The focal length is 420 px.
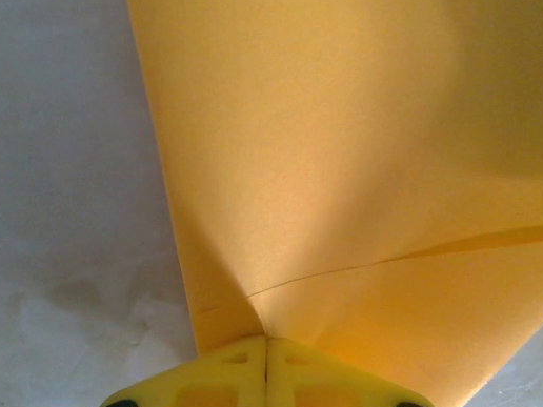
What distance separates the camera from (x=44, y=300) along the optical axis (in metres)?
0.081

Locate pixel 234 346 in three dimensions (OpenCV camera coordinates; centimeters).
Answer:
(-0.8, 2.9, 8.3)

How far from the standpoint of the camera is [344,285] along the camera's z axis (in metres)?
0.092

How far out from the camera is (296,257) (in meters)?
0.088

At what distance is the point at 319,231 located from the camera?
87 millimetres

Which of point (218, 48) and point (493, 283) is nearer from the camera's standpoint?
point (218, 48)

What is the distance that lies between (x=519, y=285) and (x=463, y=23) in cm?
6.3

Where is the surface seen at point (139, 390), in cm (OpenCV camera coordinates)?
(-2.1, 3.0, 6.6)

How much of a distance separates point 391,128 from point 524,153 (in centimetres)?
3.2

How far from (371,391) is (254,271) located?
1.28 inches

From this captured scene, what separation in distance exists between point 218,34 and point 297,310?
5.9 cm

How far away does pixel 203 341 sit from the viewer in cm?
8.9

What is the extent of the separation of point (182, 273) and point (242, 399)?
29 mm

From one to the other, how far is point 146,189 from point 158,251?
13mm

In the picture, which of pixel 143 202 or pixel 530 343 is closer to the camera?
pixel 143 202

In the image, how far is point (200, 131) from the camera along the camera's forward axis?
7.7cm

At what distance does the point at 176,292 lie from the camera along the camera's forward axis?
0.086m

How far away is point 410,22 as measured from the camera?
7.9 cm

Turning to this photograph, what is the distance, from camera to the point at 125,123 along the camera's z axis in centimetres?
7.5

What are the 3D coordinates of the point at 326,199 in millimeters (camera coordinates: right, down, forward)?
(11, -1, 86)

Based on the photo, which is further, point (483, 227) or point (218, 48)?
point (483, 227)
